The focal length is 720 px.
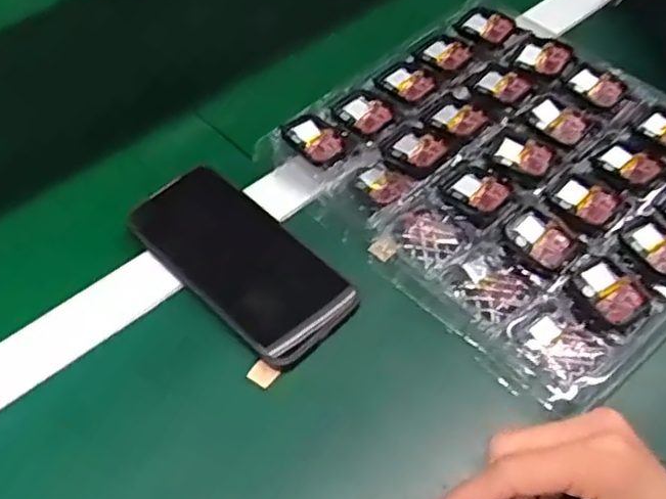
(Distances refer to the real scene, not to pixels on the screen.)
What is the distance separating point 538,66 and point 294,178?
0.710 ft

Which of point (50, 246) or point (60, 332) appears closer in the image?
point (60, 332)

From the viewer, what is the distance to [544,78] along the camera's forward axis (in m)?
0.56

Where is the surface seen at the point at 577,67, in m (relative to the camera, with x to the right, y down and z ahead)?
(0.186, -0.139, 0.563)

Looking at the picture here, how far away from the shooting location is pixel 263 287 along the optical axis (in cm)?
46.8

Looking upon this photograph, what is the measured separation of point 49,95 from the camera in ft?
3.72

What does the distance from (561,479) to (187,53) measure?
34.46 inches

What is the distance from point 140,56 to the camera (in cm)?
107.0

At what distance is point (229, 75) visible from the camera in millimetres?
1103

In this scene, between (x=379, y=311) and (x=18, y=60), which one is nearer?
(x=379, y=311)

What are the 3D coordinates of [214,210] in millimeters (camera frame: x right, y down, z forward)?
(-84, -28, 504)

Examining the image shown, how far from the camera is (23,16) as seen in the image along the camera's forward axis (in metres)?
1.01

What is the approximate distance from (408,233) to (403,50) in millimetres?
171

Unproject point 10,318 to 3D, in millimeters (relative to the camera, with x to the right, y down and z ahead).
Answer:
(-259, 56, 568)

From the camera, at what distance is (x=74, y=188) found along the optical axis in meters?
0.54

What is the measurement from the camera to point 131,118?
1.17 meters

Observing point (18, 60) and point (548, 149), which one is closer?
point (548, 149)

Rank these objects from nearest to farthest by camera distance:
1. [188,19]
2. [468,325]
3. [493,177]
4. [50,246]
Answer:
[468,325] < [493,177] < [50,246] < [188,19]

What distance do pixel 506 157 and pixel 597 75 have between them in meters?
0.11

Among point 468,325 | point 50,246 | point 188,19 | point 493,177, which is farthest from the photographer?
point 188,19

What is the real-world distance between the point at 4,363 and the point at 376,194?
0.27m

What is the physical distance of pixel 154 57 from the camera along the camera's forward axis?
3.518 feet

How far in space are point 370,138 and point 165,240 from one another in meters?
0.17
